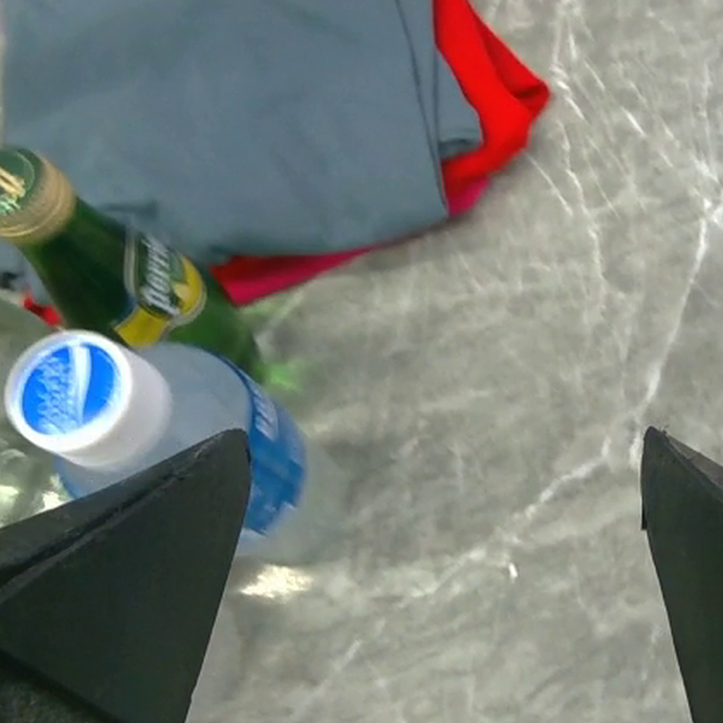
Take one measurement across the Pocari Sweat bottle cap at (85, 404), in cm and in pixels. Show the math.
Physical span ≈ 2.9 cm
Opposite edges: (60, 455), (116, 344)
Span in pixels = sqrt((116 - 60)^2 + (455 - 344)^2) = 124 px
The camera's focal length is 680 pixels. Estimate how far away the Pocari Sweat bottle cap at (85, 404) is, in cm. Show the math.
Distance = focal length * physical span / span in pixels = 680 * 2.9 / 124 = 15.9 cm
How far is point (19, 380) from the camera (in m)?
0.162
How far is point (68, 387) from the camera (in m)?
0.161
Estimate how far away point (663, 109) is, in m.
0.441
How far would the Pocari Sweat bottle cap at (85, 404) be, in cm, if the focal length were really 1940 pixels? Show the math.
Distance = focal length * physical span / span in pixels = 1940 * 2.9 / 124 = 45.4 cm
